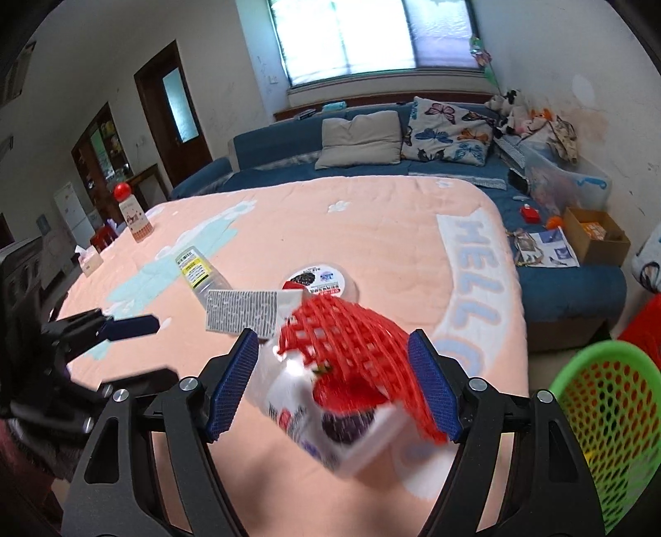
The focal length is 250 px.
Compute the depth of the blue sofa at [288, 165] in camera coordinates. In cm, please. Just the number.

198.8

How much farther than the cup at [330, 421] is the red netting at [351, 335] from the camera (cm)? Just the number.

2.4

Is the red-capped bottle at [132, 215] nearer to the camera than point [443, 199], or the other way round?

point [443, 199]

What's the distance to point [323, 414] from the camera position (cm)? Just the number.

12.2

